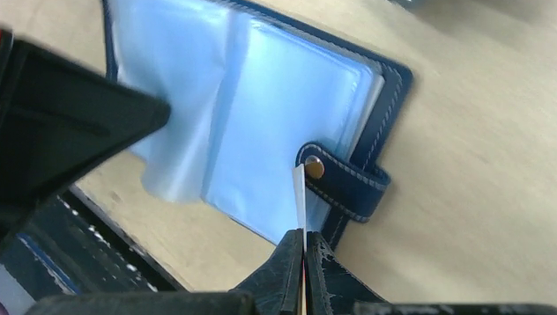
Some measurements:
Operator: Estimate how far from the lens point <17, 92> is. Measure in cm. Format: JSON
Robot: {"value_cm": 14.3}
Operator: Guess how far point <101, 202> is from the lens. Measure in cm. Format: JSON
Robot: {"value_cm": 26.4}
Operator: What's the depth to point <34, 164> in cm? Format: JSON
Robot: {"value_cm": 15.5}
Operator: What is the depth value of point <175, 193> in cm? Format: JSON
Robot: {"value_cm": 21.3}
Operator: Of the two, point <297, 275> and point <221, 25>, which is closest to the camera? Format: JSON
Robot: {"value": "point <297, 275>"}
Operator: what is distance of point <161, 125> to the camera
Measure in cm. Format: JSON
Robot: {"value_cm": 20.0}
